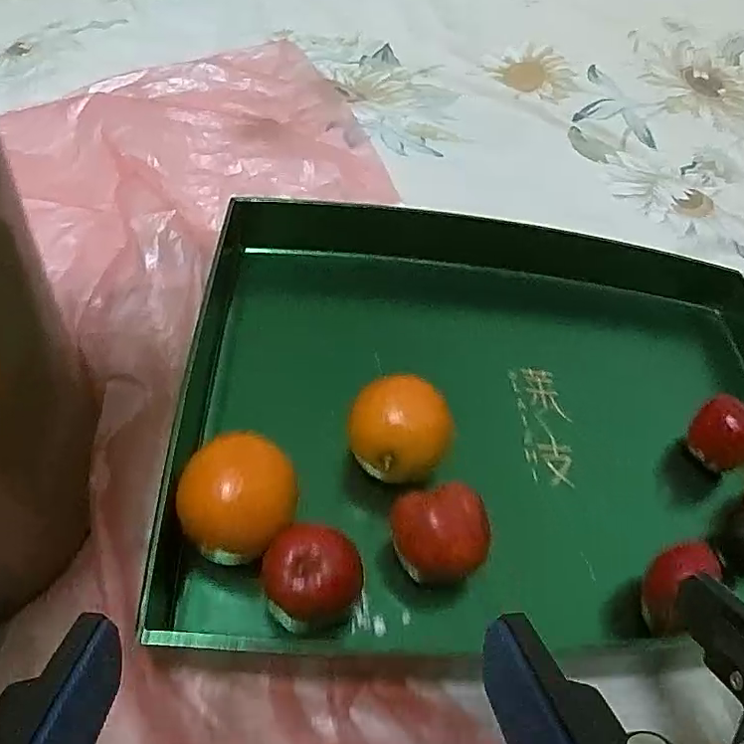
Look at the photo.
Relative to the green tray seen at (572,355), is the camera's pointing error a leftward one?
Yes
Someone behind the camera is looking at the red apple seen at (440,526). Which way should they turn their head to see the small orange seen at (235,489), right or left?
Left
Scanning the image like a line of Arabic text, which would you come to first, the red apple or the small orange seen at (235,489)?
The red apple
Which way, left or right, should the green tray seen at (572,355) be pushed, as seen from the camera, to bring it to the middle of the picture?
Left
